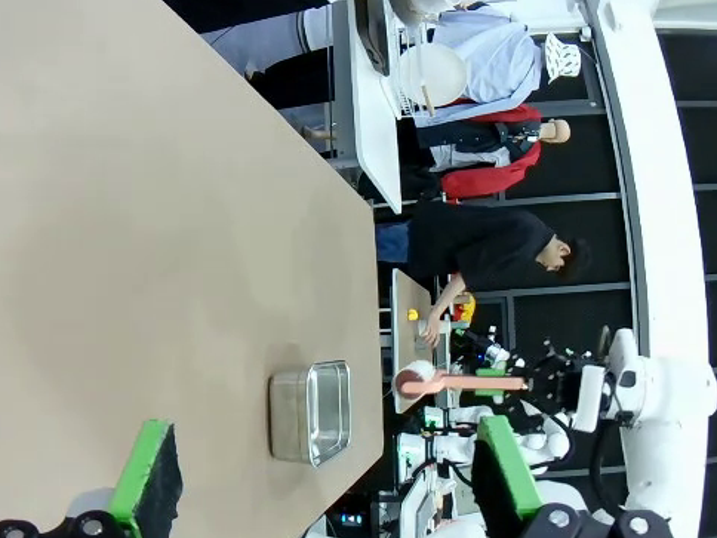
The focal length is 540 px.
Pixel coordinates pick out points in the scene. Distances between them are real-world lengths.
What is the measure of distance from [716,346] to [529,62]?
323.5cm

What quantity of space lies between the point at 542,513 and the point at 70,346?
31.9 cm

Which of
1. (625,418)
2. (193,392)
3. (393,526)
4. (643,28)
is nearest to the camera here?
(193,392)

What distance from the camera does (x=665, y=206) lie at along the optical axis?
417.4 cm

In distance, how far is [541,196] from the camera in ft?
15.748

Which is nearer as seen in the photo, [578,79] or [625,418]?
[625,418]

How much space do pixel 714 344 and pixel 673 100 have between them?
2210 millimetres

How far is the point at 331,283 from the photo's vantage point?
0.915 metres

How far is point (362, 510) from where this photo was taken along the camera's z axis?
2820mm

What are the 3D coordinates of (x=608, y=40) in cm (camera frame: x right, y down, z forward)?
(240.9, -216.9, 446.1)

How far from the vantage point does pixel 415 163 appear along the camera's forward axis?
10.086ft

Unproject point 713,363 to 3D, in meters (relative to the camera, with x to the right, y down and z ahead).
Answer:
(3.068, 0.787, 3.893)

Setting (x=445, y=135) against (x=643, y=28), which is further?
(x=643, y=28)

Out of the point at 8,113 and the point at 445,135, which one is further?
the point at 445,135

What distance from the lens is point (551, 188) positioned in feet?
15.672

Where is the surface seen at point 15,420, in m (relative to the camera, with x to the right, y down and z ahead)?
(-0.203, 0.090, 0.266)

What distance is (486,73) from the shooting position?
2283 millimetres

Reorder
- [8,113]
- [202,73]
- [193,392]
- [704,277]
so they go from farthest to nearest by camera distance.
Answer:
[704,277]
[202,73]
[193,392]
[8,113]

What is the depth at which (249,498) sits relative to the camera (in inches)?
21.69

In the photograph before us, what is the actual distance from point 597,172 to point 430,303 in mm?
2726

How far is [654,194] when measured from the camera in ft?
13.837

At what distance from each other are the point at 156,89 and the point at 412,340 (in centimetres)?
208.9

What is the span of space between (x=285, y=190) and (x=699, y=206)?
460.8 cm
